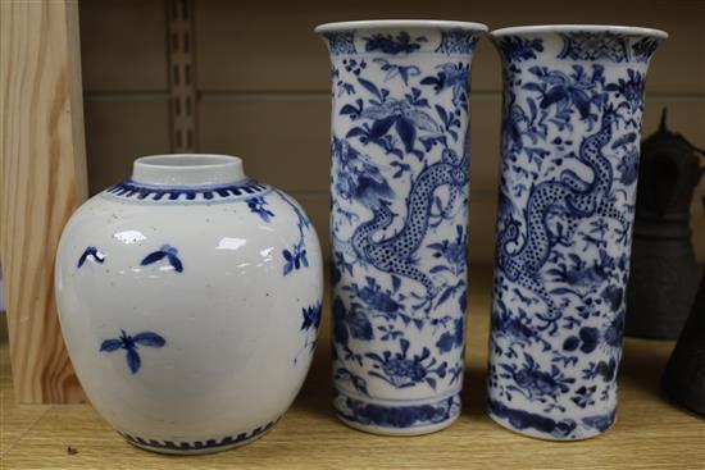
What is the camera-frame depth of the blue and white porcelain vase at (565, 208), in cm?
61.1
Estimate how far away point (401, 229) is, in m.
0.618
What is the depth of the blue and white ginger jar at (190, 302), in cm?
55.9
